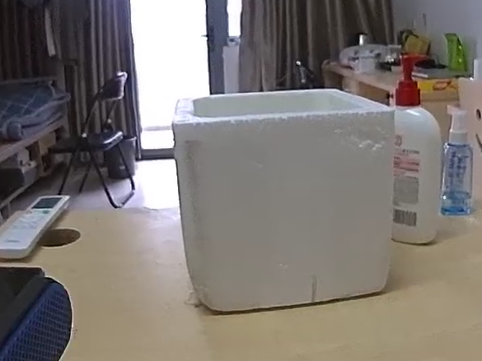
To shift a zoomed-in viewing window from the white remote over to the white lotion bottle at x=414, y=168, would the window move right or left? Answer in JSON.
Answer:
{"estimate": "right"}
Measuring in pixels up from the bottom edge of the photo, is the white remote at a greater height than the white lotion bottle at x=414, y=168? Answer in JSON.
Answer:
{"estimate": "no"}
Which side should I shove the white remote from, right or left, so it slides out of the frame across the closer side edge? Answer in JSON.
Answer:
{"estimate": "right"}
